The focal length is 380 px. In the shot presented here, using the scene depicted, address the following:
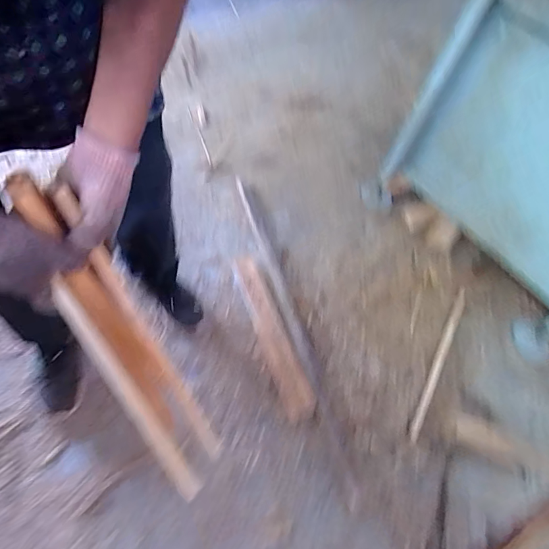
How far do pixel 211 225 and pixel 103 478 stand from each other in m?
0.718

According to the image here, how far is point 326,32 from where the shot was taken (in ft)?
5.886

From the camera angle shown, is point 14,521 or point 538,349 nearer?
point 14,521

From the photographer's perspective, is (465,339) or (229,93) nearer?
(465,339)

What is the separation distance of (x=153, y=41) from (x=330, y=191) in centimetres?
99.9

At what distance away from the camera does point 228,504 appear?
816 millimetres

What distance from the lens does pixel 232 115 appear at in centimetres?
145.3

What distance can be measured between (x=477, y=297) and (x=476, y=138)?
0.473m

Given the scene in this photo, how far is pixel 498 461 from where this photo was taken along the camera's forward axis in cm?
93.5

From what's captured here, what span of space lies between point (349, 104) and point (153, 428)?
1.479 meters

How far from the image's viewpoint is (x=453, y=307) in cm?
116.0

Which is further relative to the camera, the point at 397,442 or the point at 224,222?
the point at 224,222

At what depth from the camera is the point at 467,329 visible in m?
1.148

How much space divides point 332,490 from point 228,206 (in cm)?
84.1

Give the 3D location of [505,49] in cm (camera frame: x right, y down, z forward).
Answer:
(49.8, -48.5, 82.5)

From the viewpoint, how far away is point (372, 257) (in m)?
1.229

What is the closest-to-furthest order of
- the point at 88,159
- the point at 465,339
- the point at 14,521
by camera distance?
1. the point at 88,159
2. the point at 14,521
3. the point at 465,339

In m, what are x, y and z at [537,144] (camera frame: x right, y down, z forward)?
(0.596, -0.295, 0.867)

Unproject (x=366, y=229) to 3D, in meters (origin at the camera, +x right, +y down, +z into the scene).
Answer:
(0.306, -0.150, 1.275)

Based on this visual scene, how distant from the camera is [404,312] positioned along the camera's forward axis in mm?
1137

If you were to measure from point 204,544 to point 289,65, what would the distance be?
168.5 cm

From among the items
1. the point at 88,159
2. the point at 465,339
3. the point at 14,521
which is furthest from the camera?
the point at 465,339

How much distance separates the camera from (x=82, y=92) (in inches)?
19.46
